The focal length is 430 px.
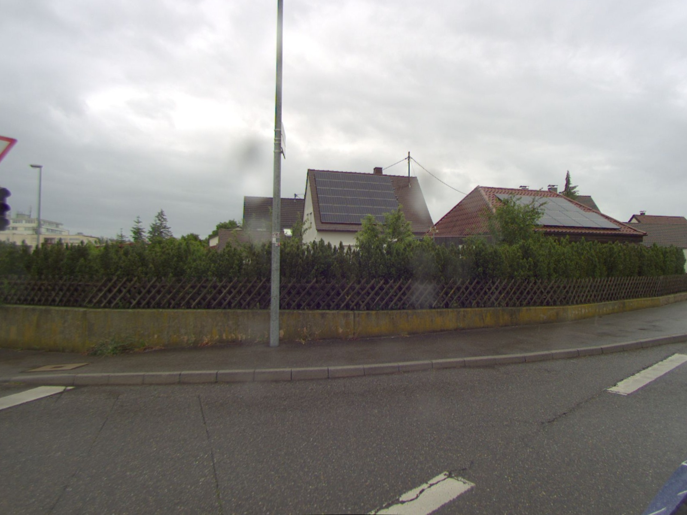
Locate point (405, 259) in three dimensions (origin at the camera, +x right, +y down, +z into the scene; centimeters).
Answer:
(123, 3, 842)

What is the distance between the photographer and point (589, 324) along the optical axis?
9.43 m

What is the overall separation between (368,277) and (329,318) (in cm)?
106

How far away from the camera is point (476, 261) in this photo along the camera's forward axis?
893 centimetres

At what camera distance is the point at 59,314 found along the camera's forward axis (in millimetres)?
8212

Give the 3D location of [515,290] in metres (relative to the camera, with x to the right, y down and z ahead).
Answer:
(3.75, 0.69, 9.22)

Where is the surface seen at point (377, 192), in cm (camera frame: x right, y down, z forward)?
(268, -490, 3347)

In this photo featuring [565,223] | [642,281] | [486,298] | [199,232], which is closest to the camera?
[486,298]

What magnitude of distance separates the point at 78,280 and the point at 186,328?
2.37 meters

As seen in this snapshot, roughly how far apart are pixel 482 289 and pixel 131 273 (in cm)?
691

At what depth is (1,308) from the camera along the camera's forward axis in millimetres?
8762

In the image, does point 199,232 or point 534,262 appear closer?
point 534,262

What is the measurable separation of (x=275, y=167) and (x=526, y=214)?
9.81m

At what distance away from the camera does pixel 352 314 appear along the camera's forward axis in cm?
787

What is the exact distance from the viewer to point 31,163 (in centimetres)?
2882

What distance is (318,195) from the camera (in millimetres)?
32106

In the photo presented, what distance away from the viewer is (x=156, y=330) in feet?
26.2

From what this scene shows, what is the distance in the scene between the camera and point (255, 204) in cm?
5266

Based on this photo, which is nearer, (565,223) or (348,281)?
(348,281)

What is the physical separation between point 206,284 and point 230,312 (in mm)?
694

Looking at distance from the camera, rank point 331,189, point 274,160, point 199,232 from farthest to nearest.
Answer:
1. point 199,232
2. point 331,189
3. point 274,160

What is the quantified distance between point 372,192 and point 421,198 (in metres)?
4.17

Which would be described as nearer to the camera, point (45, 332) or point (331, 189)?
point (45, 332)
